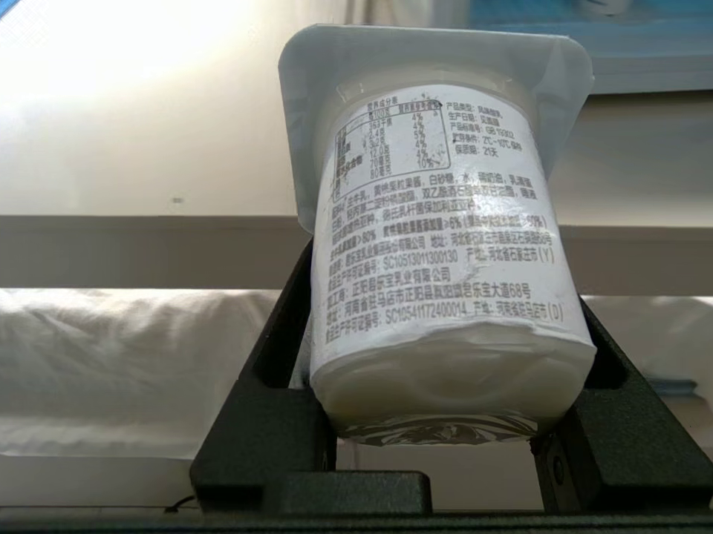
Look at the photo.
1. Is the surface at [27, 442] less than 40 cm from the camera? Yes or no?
no
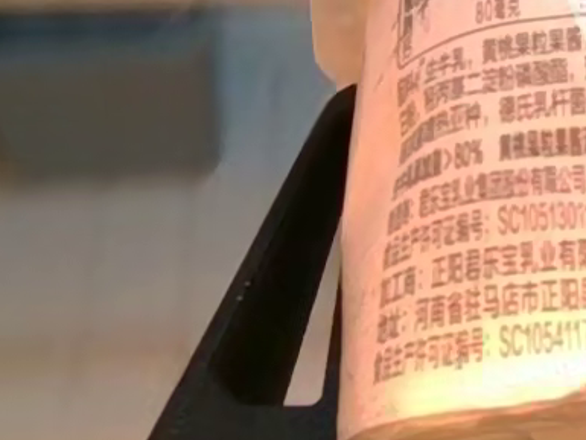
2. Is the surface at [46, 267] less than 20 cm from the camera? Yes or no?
no
